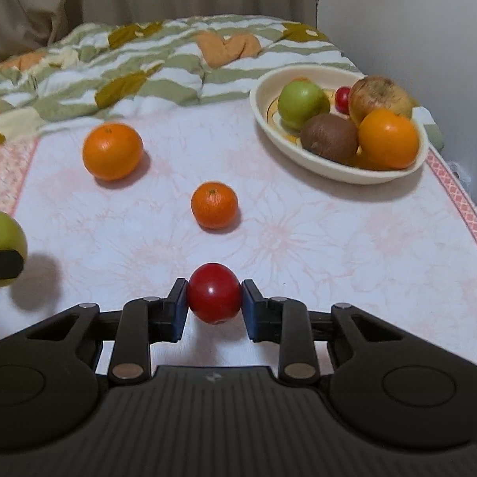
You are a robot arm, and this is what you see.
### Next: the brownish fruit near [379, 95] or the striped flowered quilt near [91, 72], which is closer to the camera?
the brownish fruit

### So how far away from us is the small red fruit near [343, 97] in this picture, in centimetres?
29.9 cm

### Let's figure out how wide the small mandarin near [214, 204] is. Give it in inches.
1.4 in

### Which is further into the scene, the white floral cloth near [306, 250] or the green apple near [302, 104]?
the green apple

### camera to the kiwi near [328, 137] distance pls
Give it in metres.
0.232 m

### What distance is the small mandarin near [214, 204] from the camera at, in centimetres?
21.6 cm

